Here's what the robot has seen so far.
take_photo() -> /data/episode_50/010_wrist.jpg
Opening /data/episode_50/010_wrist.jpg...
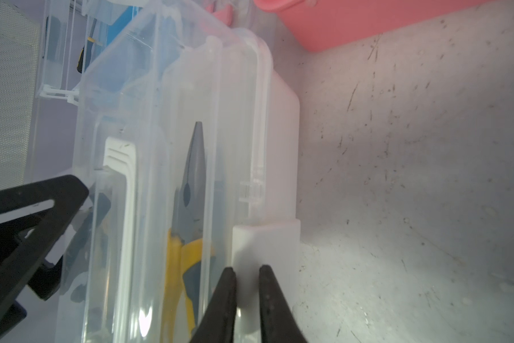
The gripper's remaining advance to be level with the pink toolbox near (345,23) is 3.8 inches.
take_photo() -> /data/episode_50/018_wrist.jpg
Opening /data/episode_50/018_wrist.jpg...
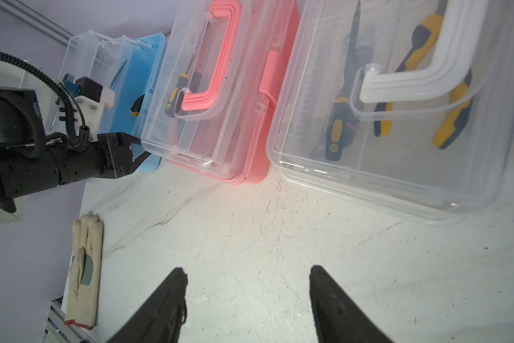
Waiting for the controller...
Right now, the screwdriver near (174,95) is 9.3 inches from the gripper tips.
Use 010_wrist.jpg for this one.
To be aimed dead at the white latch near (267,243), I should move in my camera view up.
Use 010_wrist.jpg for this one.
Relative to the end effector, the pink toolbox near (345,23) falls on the right.
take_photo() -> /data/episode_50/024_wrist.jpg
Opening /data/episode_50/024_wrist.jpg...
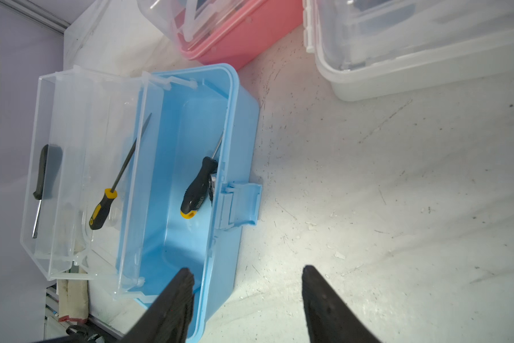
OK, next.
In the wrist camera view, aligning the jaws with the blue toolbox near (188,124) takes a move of 3.7 inches to the left and 0.4 inches up.
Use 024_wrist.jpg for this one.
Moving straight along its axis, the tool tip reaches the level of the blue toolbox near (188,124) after 9.6 inches.
